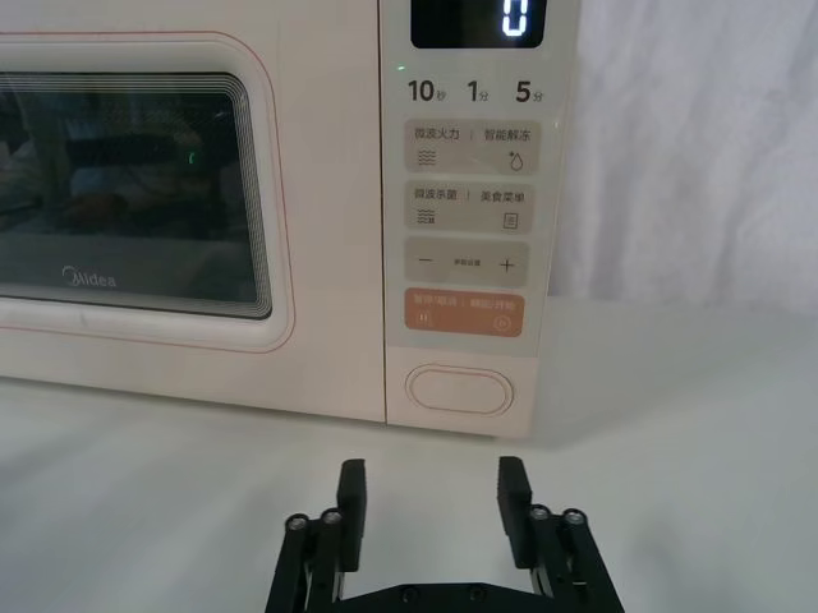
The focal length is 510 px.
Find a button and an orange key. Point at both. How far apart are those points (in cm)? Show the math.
Button: at (459, 392), depth: about 27.0 cm
Orange key: at (467, 313), depth: about 24.9 cm
Gap in the image plane: about 4.3 cm
Depth gap = 27.0 - 24.9 = 2.1 cm
Distance = sqrt(gap in the image plane^2 + depth gap^2) = sqrt(4.3^2 + 2.1^2) = 4.8 cm
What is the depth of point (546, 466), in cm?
27.8
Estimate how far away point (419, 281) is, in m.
0.246
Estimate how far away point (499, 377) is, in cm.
26.1
